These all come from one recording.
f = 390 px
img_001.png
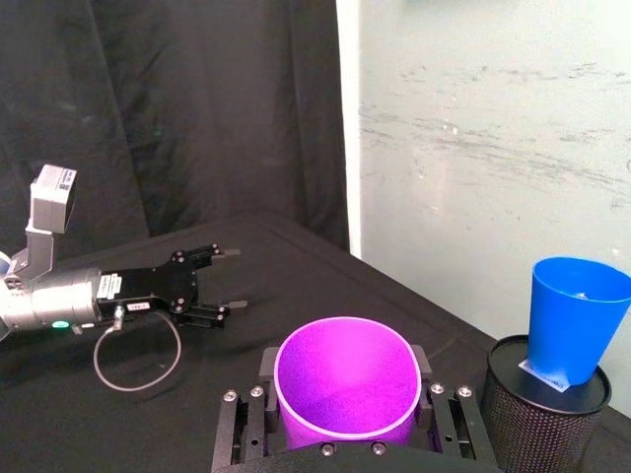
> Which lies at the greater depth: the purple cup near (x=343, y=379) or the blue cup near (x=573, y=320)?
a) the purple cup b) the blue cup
b)
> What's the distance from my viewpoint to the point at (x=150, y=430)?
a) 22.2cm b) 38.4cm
b)
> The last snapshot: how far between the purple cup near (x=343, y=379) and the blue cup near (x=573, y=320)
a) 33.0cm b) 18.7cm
b)
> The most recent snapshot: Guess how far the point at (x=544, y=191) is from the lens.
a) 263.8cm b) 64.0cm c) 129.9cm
b)
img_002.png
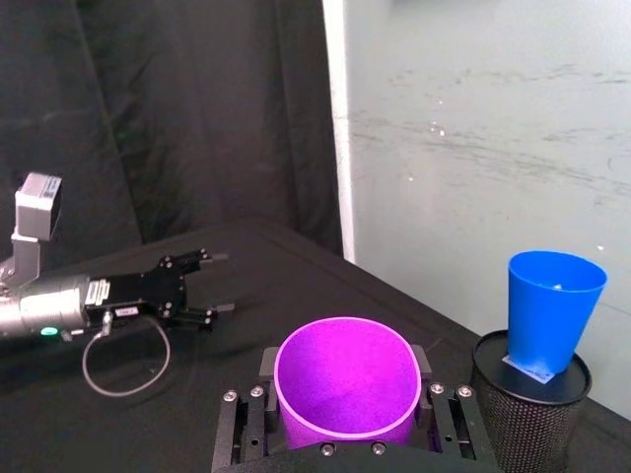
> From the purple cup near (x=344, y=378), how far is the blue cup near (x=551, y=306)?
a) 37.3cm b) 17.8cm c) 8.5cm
b)
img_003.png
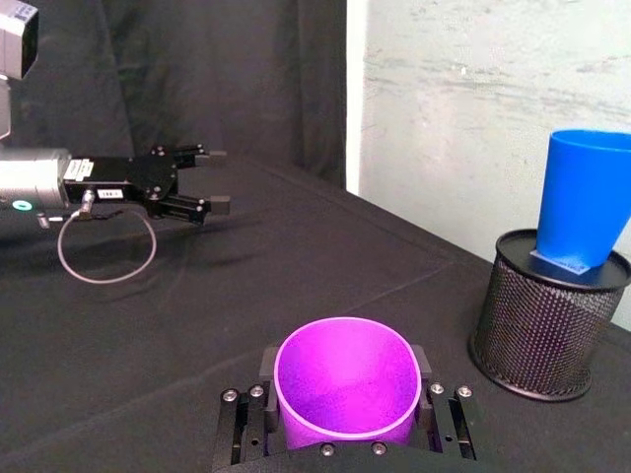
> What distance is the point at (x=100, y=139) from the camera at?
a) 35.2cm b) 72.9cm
b)
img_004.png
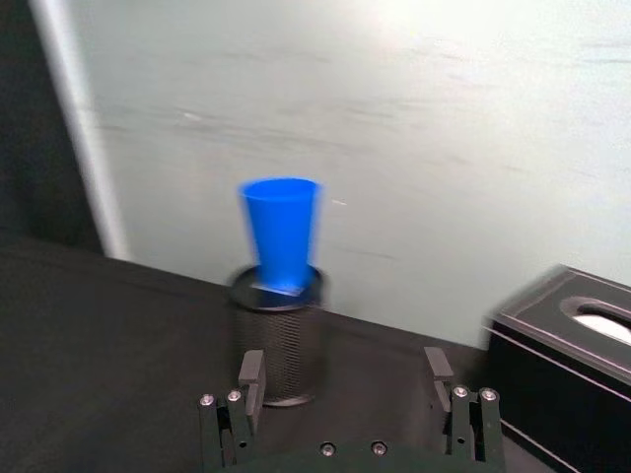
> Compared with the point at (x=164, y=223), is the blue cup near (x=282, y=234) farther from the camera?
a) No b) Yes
a)
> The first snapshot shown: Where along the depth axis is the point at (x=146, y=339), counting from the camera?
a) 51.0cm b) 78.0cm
a)
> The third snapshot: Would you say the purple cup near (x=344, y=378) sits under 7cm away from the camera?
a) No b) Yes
a)
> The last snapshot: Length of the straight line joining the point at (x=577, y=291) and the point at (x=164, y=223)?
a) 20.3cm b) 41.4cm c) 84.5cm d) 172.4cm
c)
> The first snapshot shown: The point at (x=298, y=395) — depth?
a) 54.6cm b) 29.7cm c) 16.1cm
c)
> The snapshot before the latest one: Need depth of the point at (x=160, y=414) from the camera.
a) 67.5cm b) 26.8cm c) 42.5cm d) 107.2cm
b)
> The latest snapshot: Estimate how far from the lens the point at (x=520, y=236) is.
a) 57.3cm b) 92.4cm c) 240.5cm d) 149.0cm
a)
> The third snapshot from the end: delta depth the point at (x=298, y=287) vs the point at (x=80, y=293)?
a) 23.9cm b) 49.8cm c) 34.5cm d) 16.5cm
a)
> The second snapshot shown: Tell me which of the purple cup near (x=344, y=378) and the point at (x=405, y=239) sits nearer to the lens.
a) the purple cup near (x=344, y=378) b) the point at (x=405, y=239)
a)
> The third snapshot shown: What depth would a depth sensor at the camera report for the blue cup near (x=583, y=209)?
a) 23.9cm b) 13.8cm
a)
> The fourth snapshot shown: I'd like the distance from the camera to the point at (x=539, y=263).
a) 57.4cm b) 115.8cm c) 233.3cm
a)
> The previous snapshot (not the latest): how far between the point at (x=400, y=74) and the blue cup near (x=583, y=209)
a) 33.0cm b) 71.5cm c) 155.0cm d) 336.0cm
b)
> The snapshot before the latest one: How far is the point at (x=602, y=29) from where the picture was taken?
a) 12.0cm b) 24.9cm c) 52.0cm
c)
